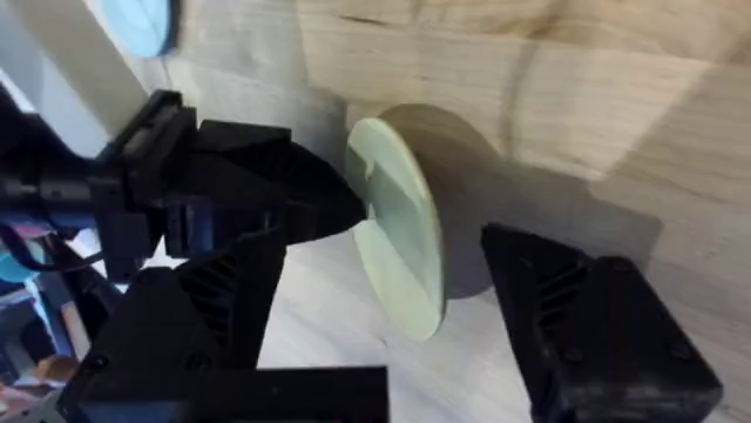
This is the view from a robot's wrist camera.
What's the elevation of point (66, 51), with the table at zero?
115 mm
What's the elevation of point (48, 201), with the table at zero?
135 mm
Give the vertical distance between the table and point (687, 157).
0 mm
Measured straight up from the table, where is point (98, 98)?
110 mm
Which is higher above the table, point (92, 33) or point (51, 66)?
Point (51, 66)
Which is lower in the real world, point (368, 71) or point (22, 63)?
Point (368, 71)
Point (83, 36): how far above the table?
104 mm
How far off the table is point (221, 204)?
89 mm
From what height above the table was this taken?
181 mm
